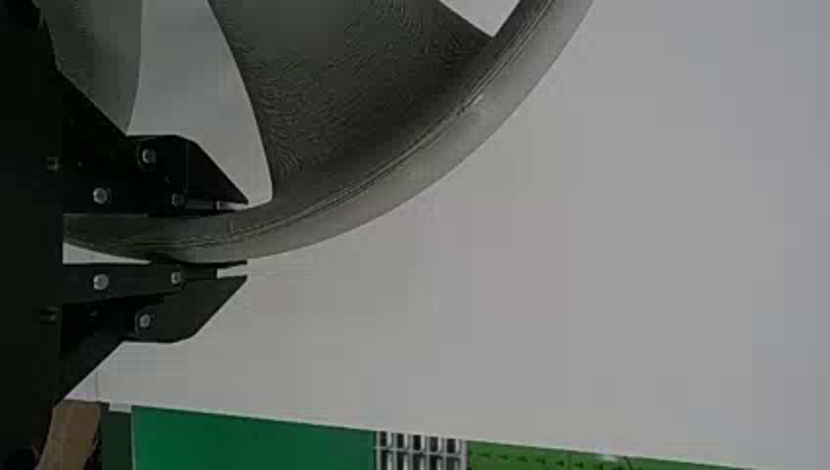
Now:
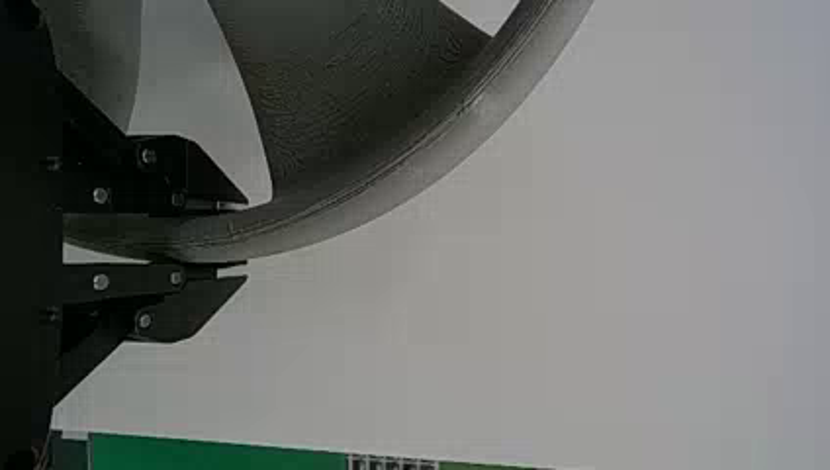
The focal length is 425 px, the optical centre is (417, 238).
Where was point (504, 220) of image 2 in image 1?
[512, 212]
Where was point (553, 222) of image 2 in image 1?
[560, 213]
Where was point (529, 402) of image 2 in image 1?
[536, 388]
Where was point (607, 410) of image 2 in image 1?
[614, 398]
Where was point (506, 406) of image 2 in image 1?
[513, 391]
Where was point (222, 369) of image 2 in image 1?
[248, 350]
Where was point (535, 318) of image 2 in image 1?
[542, 307]
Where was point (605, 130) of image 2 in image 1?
[612, 123]
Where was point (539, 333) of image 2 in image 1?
[546, 322]
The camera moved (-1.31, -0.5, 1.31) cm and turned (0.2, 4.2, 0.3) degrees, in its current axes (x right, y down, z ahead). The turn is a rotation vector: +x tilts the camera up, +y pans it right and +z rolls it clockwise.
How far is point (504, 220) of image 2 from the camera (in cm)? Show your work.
In image 1: (512, 212)
Lens distortion: small
With the camera's turn undone = (512, 212) rotated by (-0.2, -4.2, -0.3) degrees = (480, 213)
Shift in x = 480 - 504 = -24 px
Pixels from centre = 480 - 417 = 63 px
Depth = (focal length · move right - pixels from centre · move ahead) / shift = (425 · (-1.31) - 63 · 1.31) / (-24) = (-556.75 - 82.53) / (-24) = -639.28 / (-24) = 26.6 cm
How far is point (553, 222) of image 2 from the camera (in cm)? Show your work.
In image 1: (560, 213)
Lens distortion: small
With the camera's turn undone = (560, 213) rotated by (-0.2, -4.2, -0.3) degrees = (526, 214)
Shift in x = 526 - 553 = -27 px
Pixels from centre = 526 - 417 = 109 px
Depth = (focal length · move right - pixels from centre · move ahead) / shift = (425 · (-1.31) - 109 · 1.31) / (-27) = (-556.75 - 142.79) / (-27) = -699.54 / (-27) = 25.9 cm
